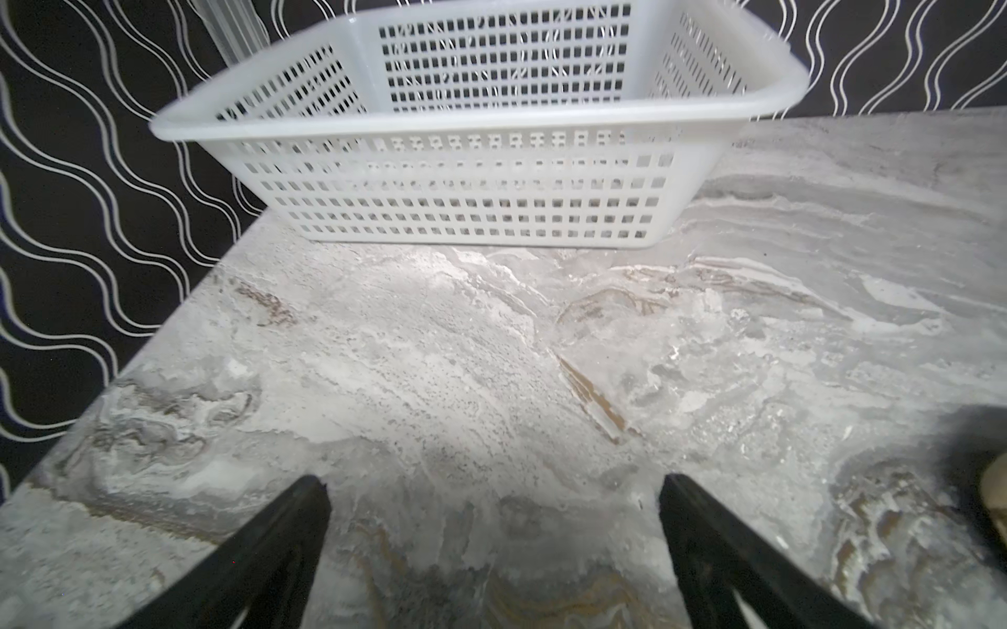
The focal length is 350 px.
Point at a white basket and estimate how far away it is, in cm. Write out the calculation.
Position in the image: (463, 125)
Edge pixels: (149, 124), (745, 124)
Apparent span = 745 − 149 = 596 px
Actual span ≈ 31.2 cm
Depth = focal length × actual span / apparent span = 350 × 31.2 / 596 = 18.3 cm
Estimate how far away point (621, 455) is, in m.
0.159
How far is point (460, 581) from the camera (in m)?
0.136
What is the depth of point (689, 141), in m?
0.165
